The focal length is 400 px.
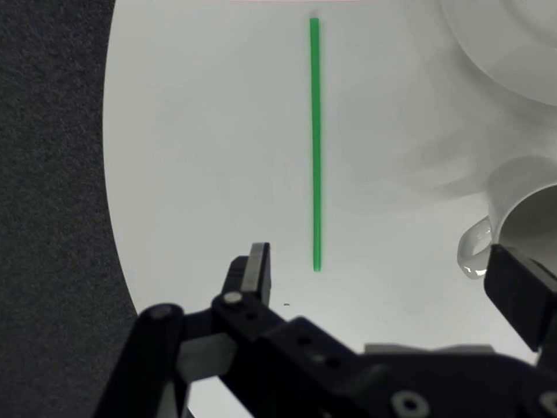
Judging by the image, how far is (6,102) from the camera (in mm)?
1406

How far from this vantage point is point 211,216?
1.489 ft

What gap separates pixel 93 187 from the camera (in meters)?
1.44

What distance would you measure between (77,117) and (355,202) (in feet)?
4.07

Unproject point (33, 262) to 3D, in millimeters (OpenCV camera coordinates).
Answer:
(-998, 219, 1676)

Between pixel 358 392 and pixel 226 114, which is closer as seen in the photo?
pixel 358 392

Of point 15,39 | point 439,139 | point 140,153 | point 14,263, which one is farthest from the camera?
point 14,263

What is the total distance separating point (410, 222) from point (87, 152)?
1.29 m

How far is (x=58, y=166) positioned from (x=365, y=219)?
1370mm

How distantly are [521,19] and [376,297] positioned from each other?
0.29 m

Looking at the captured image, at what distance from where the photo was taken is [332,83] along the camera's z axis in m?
0.36

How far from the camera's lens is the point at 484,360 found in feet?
0.28

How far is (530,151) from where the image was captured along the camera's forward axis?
0.33m

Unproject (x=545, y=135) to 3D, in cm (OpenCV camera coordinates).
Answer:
(22.4, -6.2, 32.3)

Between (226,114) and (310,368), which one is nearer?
(310,368)

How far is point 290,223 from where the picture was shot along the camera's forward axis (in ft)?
1.40

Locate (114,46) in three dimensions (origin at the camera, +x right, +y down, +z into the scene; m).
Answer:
(-0.164, -0.164, 0.409)

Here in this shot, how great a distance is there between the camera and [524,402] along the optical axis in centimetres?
6.9

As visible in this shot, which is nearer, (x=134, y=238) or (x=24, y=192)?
(x=134, y=238)

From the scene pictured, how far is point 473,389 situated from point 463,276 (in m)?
0.35

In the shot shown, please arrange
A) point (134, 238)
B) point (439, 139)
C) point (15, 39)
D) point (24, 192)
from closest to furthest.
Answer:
point (439, 139)
point (134, 238)
point (15, 39)
point (24, 192)

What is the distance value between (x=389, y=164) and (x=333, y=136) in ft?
0.19

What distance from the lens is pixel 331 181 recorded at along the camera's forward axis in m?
0.40
